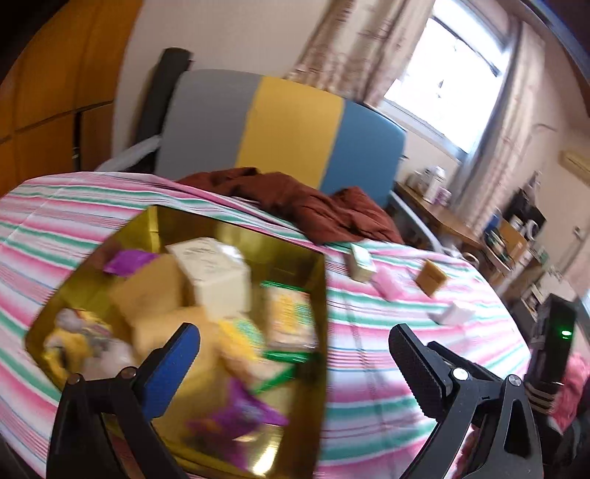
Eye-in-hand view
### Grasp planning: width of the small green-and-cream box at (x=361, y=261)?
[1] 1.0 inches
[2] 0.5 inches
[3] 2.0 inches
[3]

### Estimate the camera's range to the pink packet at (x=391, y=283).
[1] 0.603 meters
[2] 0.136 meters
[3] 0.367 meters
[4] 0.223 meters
[3]

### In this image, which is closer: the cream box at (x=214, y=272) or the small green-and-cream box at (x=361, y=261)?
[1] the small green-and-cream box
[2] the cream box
[2]

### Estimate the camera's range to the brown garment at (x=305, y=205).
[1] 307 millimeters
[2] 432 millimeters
[2]

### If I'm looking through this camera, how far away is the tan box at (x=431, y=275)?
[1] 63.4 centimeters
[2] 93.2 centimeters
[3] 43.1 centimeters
[3]

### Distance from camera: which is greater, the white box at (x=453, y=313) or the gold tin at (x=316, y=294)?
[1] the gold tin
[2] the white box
[2]

